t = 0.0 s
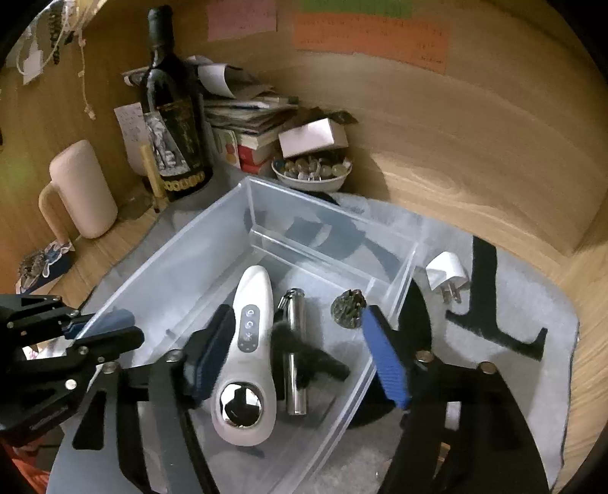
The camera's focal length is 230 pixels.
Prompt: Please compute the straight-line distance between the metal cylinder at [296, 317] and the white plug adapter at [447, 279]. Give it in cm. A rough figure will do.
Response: 15

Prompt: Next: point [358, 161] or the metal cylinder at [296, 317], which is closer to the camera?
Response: metal cylinder at [296, 317]

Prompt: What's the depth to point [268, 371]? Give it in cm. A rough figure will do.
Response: 14

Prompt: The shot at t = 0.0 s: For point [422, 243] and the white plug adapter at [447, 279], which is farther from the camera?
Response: point [422, 243]

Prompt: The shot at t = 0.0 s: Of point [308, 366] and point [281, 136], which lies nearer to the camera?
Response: point [308, 366]

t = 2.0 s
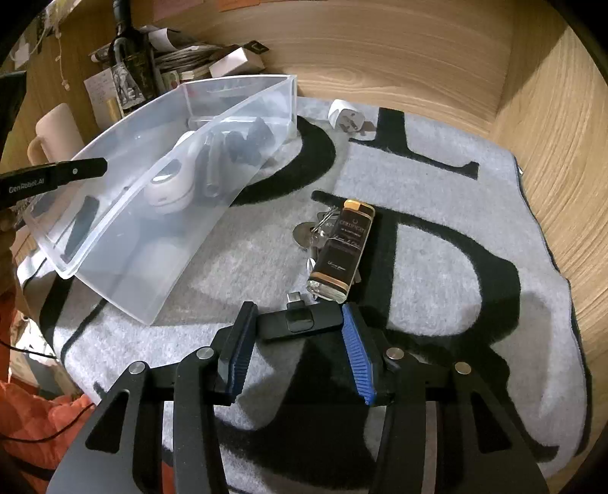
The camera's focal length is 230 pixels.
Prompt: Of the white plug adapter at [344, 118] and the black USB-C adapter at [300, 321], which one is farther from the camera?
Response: white plug adapter

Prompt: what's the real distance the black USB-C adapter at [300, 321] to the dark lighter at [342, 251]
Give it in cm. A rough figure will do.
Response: 5

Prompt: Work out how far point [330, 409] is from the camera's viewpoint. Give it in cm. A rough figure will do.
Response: 9

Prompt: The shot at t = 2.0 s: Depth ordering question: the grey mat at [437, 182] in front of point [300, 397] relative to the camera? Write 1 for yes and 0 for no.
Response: 0

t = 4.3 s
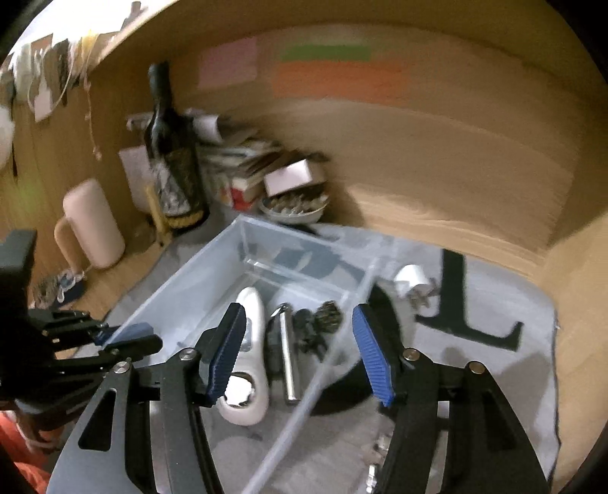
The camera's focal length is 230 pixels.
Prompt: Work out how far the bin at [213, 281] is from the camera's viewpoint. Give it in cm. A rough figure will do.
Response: 25

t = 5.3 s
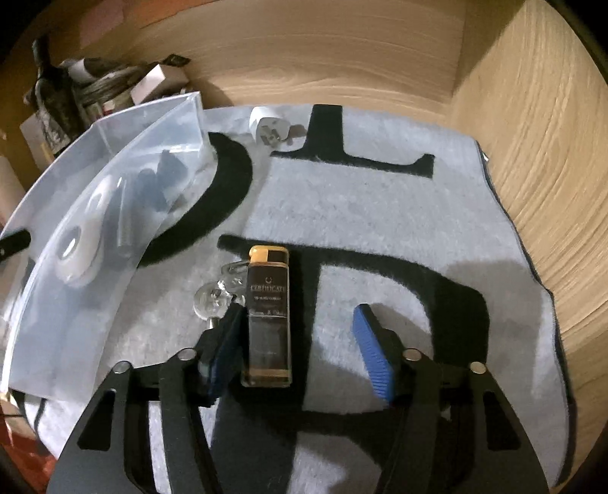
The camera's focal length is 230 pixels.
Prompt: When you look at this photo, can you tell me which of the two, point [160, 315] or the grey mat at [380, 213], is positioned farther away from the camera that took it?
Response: grey mat at [380, 213]

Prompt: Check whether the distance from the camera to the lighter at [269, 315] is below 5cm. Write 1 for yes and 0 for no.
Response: 0

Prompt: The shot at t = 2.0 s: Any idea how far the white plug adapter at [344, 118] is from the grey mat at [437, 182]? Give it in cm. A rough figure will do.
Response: 13

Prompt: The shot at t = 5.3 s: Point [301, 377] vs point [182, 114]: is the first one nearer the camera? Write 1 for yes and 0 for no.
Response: 1

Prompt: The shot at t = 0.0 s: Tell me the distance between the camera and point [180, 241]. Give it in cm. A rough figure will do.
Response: 16

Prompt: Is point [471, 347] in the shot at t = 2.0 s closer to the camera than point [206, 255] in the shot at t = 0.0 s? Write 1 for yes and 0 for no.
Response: 1

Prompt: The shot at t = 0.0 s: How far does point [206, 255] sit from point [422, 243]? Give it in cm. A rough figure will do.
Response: 24

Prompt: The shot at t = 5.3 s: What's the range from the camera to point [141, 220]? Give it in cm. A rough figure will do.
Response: 14

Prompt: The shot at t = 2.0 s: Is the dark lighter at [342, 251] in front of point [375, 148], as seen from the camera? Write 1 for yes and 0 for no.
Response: 1

